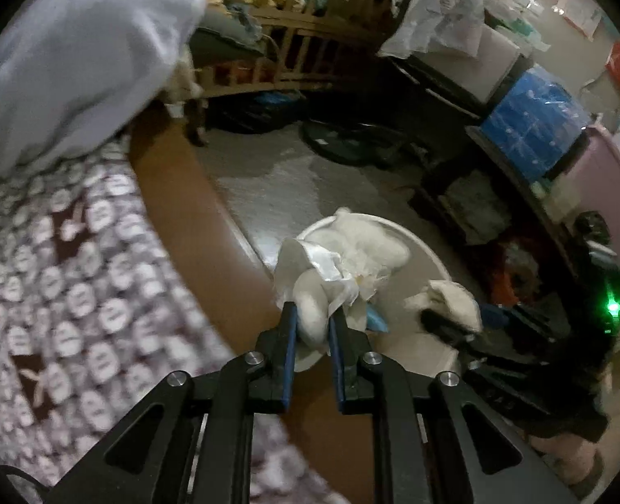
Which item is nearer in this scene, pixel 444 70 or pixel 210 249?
pixel 210 249

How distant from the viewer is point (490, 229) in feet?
2.473

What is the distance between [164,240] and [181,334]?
0.085 m

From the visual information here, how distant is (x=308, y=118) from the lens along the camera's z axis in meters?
1.052

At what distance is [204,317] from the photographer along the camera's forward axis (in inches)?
5.76

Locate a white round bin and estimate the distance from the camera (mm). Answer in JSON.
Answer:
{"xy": [422, 250], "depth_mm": 372}

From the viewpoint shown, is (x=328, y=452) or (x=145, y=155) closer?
(x=328, y=452)

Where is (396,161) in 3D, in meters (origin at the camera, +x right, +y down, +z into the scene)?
(0.422, -0.442, 1.127)

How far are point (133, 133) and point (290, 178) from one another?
2.280ft

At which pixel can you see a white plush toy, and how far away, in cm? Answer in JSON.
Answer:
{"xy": [356, 246], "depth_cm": 15.2}

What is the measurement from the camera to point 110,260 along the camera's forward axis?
0.148 meters

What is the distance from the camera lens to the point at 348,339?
0.091 meters

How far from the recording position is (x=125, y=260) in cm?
15.1

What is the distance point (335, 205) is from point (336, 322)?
0.808 metres

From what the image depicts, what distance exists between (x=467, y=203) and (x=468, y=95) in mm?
423

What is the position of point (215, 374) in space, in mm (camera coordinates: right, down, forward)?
(-32, 41, 74)

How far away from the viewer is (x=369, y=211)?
0.916m

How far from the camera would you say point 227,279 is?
177mm

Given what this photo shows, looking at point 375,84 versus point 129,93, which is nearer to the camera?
point 129,93
